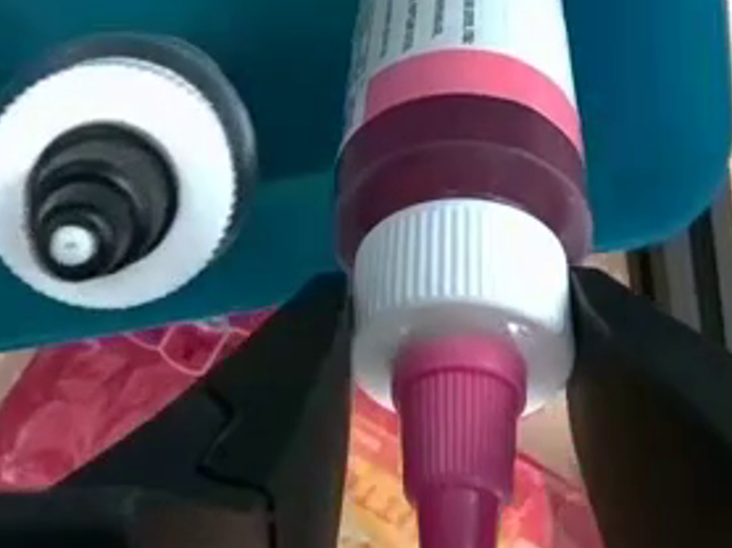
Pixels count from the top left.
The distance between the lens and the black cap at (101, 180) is 9.7 cm.
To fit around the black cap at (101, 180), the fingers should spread 1.6 cm.
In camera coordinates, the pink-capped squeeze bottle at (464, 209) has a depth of 10.0 cm.
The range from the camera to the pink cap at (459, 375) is 9.0 cm.
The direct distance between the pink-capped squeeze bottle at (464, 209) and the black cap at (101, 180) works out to 4.2 cm.
